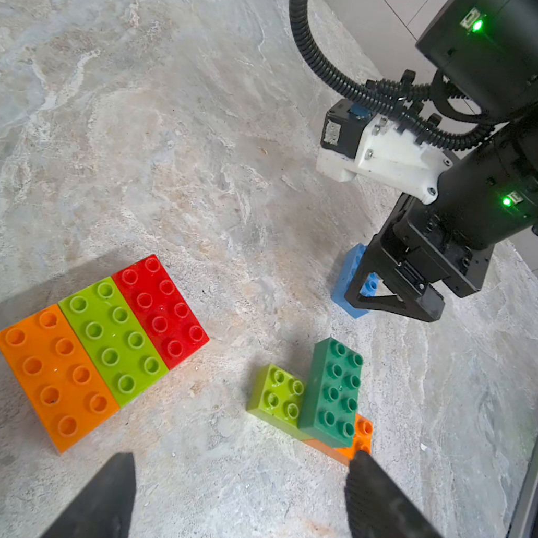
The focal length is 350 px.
If you average the pixel positions of the blue lego brick at pixel <344, 278> and the green brick at pixel <115, 339>, is the result to the right or left of the green brick at pixel <115, 339>?
Right.
Suppose the robot picks up the green brick at pixel <115, 339>, then the blue lego brick at pixel <344, 278>. Which way does its hand move between the picks, right or left?
Right.
Sorting objects by depth in ascending order, with depth measured from the camera, which comes last, the blue lego brick at pixel <344, 278> or the green brick at pixel <115, 339>?
The blue lego brick.
Which fits the blank to make this false, farther from or closer to: 'the blue lego brick at pixel <344, 278> is ___ the camera than the green brick at pixel <115, 339>'?
Closer to.
